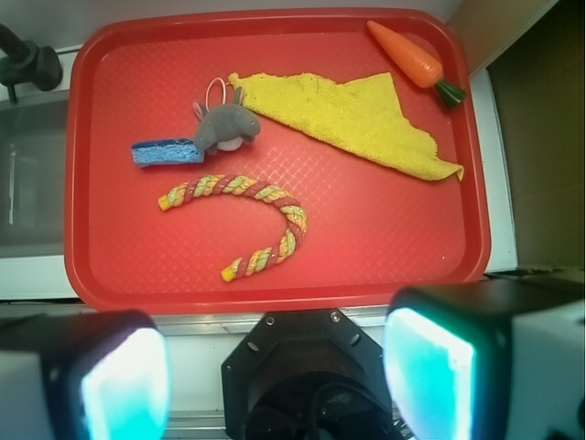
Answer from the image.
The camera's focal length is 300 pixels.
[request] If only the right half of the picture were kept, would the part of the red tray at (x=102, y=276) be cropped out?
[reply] Yes
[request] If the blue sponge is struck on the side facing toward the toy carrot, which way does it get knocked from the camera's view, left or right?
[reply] Left
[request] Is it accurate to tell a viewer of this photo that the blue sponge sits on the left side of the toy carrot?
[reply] Yes
